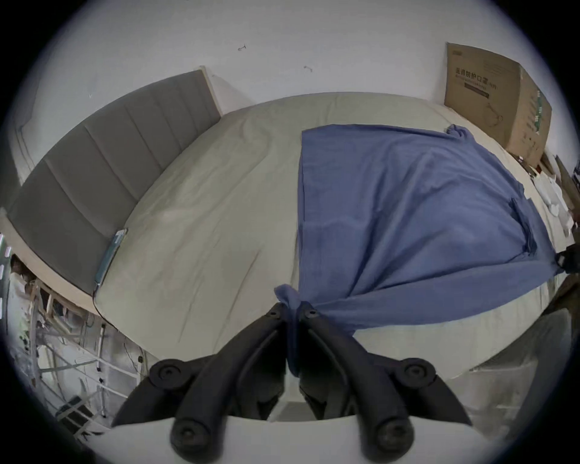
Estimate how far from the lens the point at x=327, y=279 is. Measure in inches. approx. 6.5 in
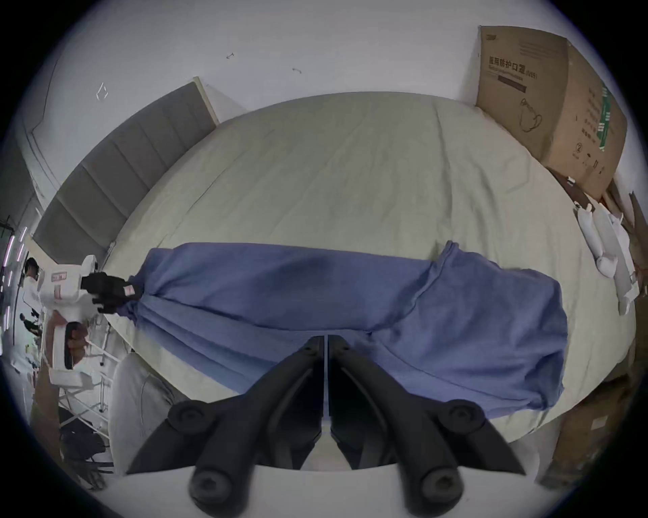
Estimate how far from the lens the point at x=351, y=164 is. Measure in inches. approx. 12.3 in
